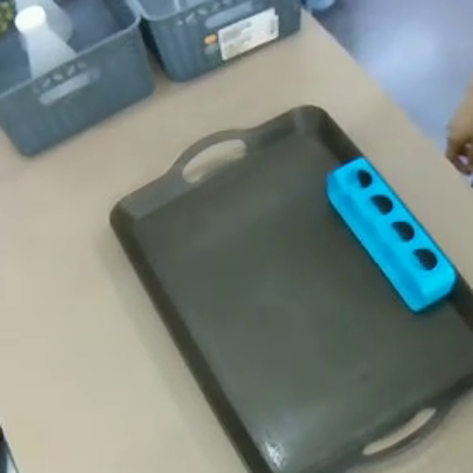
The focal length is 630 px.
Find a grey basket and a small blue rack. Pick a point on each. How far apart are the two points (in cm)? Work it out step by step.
Grey basket: at (42, 110), depth ≈ 69.9 cm
Small blue rack: at (420, 270), depth ≈ 59.7 cm
Offset across the image ≈ 48.1 cm
Depth offset = 69.9 - 59.7 = 10.2 cm
Distance = √(offset across the image² + depth offset²) = √(48.1² + 10.2²) = 49.2 cm
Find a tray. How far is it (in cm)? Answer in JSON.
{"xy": [320, 374], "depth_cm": 62.3}
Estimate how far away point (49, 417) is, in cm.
62.7
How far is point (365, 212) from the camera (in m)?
0.632
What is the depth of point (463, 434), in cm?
59.7
